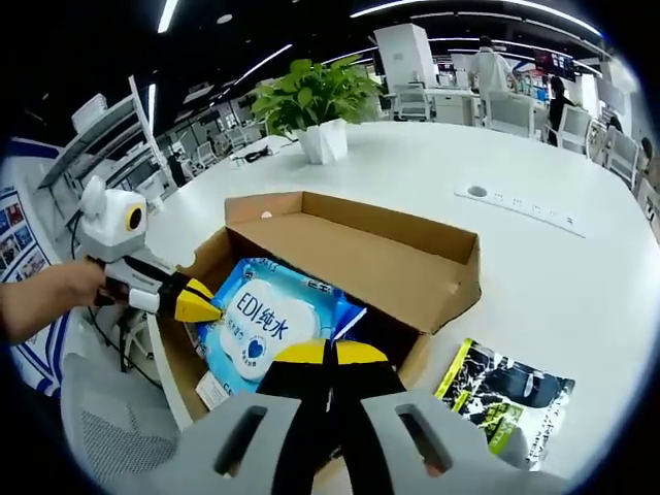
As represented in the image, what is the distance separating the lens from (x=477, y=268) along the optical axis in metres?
0.125

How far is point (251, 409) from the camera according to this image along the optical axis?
51 mm

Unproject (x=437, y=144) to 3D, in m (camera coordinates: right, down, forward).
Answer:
(0.329, -0.309, 0.566)

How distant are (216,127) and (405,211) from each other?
7007mm

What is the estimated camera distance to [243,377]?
0.422 ft

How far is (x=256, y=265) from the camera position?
0.208 m

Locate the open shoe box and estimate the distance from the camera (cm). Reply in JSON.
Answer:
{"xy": [413, 278], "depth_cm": 18.2}

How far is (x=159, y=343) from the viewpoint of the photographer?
261 millimetres

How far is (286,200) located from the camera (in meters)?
0.371

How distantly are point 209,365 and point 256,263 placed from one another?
113 mm

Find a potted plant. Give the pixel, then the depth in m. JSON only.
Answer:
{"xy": [309, 103], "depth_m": 0.464}

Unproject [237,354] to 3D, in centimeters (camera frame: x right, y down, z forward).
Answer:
(-7.4, 8.6, 14.5)

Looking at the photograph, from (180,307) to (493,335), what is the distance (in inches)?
12.21

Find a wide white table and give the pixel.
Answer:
(578, 278)

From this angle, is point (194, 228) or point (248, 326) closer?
point (248, 326)

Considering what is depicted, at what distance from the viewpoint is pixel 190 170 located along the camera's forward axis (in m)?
4.472

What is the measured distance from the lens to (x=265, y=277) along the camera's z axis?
19.4 cm

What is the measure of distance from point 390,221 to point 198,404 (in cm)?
30.0

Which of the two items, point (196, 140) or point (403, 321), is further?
point (196, 140)
